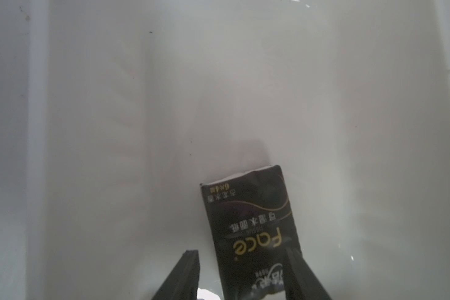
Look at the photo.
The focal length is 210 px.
distance, fingertips to the ninth packet at pixel column 254, row 228 (cm) ... 3.4
